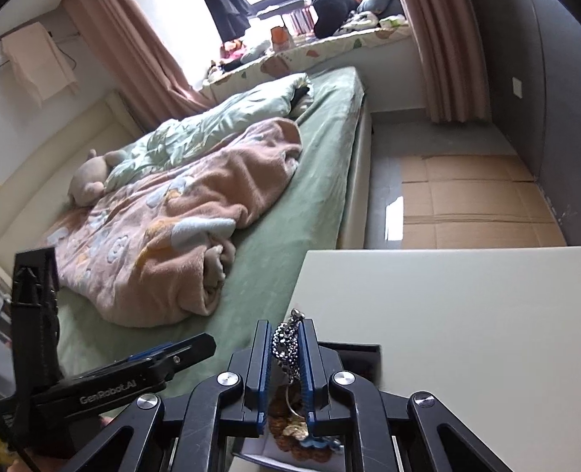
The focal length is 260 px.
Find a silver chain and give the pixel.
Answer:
[287, 345]

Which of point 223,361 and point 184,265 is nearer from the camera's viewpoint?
point 223,361

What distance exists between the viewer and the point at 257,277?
1.213ft

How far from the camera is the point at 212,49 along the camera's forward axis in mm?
1936

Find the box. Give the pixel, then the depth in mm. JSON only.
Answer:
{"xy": [358, 354], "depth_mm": 199}

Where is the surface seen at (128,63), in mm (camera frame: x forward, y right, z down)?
(1455, -1247, -1415)

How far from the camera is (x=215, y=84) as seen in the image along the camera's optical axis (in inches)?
65.90

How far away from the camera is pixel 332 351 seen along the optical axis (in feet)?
0.298

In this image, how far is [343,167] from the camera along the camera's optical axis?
2.099 ft

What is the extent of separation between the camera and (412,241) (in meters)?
0.868

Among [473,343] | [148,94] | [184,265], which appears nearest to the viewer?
[473,343]

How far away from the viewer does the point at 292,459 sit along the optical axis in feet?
0.555

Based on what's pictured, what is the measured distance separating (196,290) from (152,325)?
0.380 feet

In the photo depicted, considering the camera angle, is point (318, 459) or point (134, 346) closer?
point (318, 459)

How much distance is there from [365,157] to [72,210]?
1614 millimetres

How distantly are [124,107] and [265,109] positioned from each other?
193.2 centimetres

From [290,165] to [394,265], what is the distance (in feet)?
1.072

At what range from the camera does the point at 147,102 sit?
1752 mm

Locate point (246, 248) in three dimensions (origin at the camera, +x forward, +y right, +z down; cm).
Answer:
(42.5, -7.2, 2.0)
